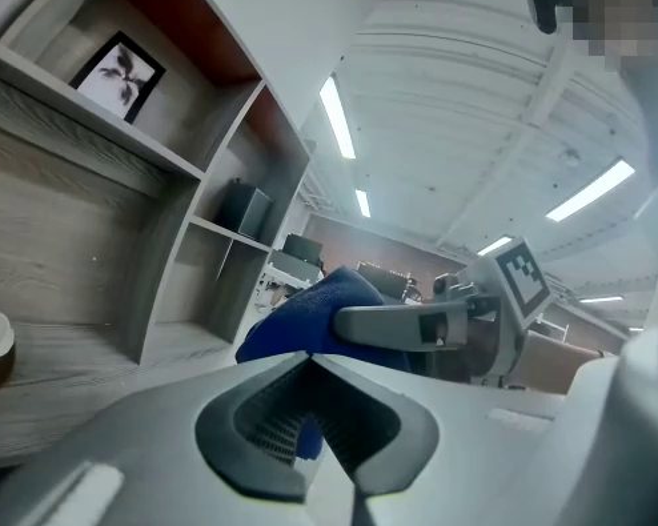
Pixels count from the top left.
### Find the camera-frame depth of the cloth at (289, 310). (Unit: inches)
The cloth at (289, 310) sits about 5.9 in away.

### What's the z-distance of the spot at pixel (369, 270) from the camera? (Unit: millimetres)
It's roughly 2599 mm from the lens.

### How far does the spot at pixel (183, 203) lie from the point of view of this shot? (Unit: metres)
Close to 0.258 m.

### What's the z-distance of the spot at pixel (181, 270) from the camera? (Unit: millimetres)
Maybe 409 mm.

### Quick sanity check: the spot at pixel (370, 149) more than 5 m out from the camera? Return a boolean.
False

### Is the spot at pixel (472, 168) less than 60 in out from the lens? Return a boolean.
False

